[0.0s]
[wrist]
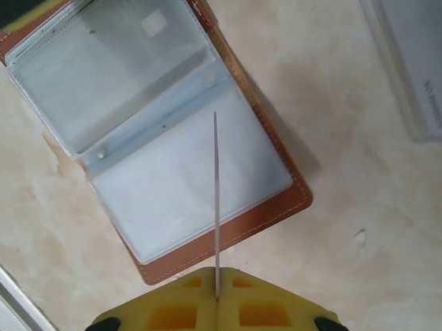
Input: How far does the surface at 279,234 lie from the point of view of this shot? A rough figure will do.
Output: approximately 186 mm
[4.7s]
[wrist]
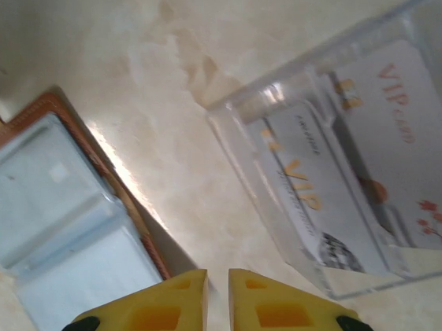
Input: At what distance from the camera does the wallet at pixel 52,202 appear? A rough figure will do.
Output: approximately 182 mm
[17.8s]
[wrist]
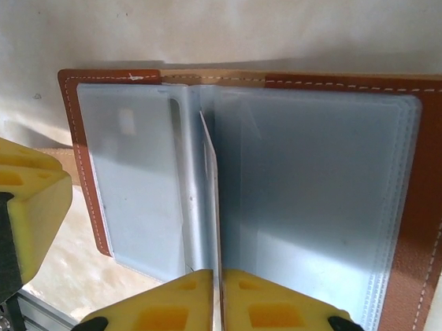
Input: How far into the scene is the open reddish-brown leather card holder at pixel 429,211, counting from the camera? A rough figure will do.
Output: approximately 92 mm
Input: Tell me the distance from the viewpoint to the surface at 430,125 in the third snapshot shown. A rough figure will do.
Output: approximately 83 mm
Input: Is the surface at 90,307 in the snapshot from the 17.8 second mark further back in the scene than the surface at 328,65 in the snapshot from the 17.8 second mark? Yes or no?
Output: yes
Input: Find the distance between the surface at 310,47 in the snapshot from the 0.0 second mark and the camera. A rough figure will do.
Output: approximately 155 mm
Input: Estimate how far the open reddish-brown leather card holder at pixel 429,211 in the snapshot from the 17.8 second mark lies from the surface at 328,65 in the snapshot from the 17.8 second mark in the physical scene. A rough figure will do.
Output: approximately 54 mm
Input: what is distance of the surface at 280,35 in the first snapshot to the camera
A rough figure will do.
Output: approximately 154 mm
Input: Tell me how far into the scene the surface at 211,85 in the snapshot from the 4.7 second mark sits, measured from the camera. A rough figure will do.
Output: approximately 168 mm
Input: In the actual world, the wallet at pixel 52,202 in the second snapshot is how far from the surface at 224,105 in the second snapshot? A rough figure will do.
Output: approximately 117 mm
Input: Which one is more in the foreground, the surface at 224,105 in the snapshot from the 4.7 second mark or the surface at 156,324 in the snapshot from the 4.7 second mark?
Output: the surface at 156,324 in the snapshot from the 4.7 second mark
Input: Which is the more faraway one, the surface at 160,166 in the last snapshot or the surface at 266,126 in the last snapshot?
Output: the surface at 160,166 in the last snapshot
